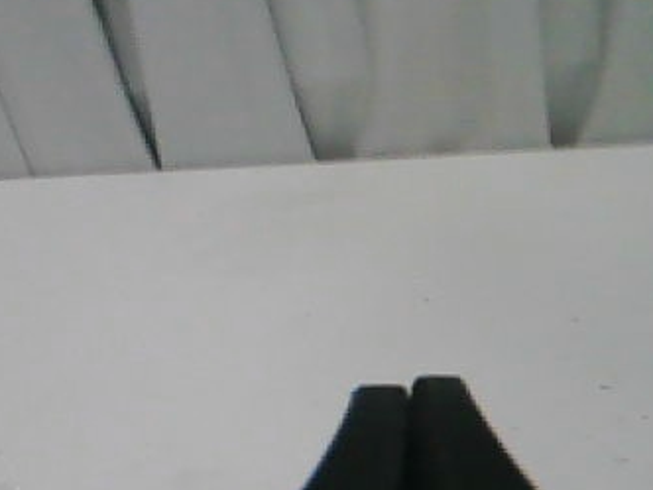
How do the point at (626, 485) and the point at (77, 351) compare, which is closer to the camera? the point at (626, 485)
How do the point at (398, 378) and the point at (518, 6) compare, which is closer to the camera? the point at (398, 378)
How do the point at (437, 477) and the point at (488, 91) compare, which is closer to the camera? the point at (437, 477)
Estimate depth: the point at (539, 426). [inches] about 17.9 inches
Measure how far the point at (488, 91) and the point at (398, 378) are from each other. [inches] about 9.5 inches
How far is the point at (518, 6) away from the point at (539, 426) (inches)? about 11.5 inches
